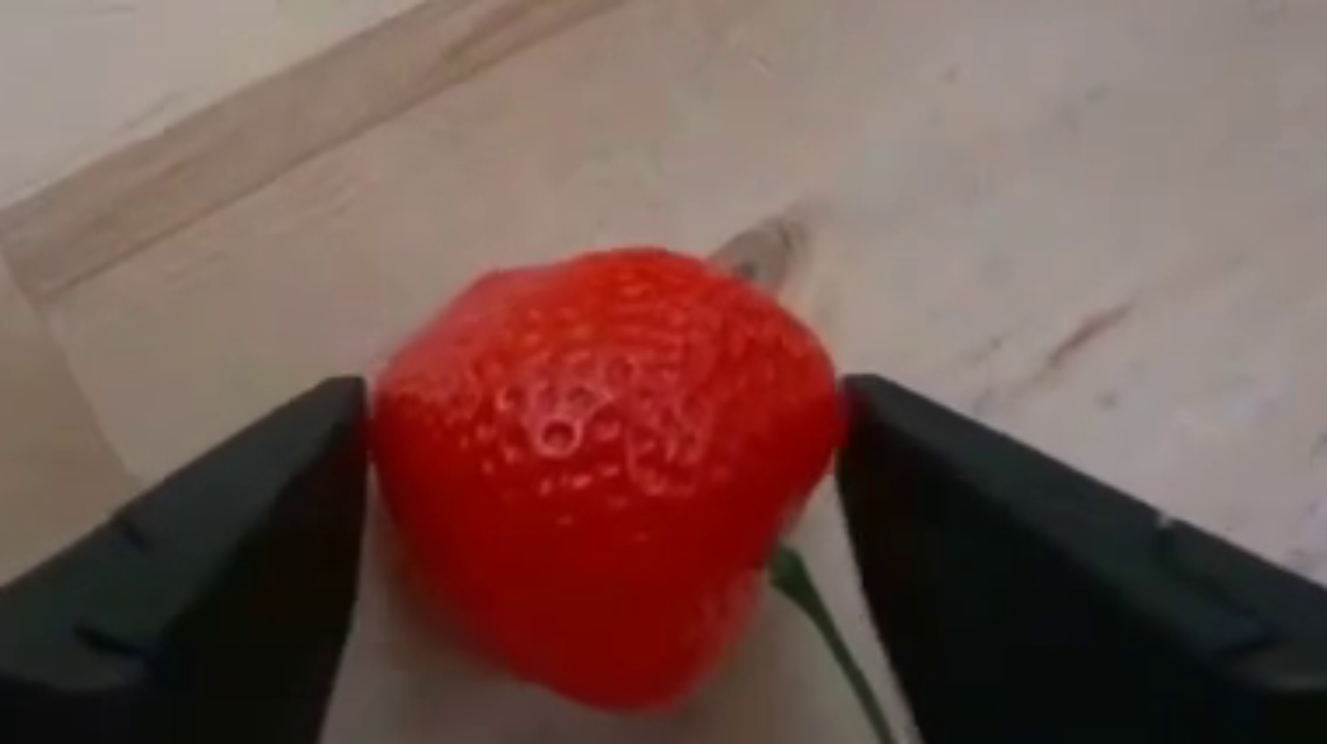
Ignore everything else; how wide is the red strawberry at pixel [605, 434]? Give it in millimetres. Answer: I'd put it at 37 millimetres.
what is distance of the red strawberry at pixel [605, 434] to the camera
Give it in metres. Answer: Its depth is about 0.093 metres.
